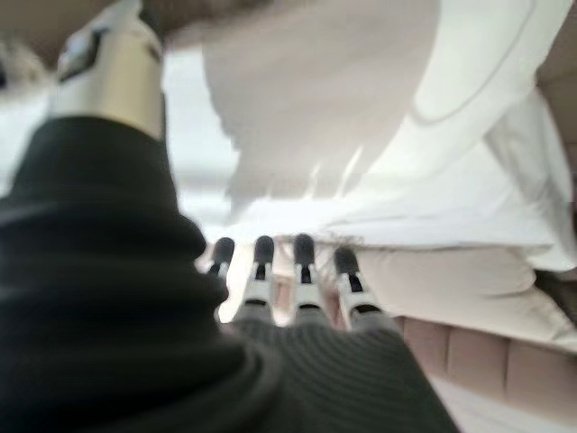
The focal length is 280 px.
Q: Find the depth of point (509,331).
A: Roughly 32.7 in.
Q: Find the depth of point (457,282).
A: Roughly 32.7 in.
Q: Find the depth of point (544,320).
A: Roughly 30.6 in.
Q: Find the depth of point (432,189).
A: Roughly 22.7 in.
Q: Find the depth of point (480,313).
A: Roughly 33.2 in.
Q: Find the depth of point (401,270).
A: Roughly 37.5 in.
